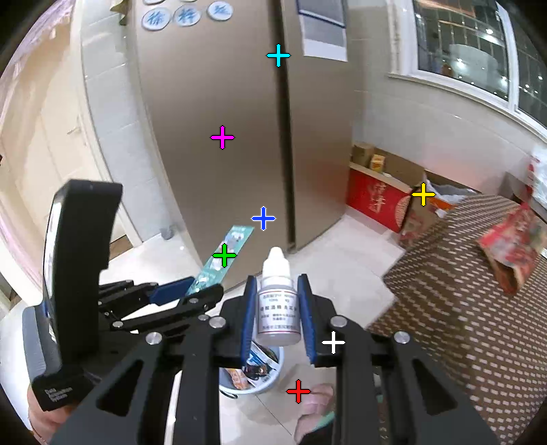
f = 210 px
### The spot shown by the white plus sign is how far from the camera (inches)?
Approximately 2.6 inches

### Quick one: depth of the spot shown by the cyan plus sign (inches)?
Approximately 20.7 inches

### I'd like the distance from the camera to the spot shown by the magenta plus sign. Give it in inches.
Approximately 22.6 inches

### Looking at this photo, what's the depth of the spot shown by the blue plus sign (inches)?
Approximately 33.8 inches

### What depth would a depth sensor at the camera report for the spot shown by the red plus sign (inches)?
Approximately 23.2 inches

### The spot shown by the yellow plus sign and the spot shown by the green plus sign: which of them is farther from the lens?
The spot shown by the yellow plus sign

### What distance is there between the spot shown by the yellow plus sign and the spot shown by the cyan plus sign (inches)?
Approximately 36.1 inches

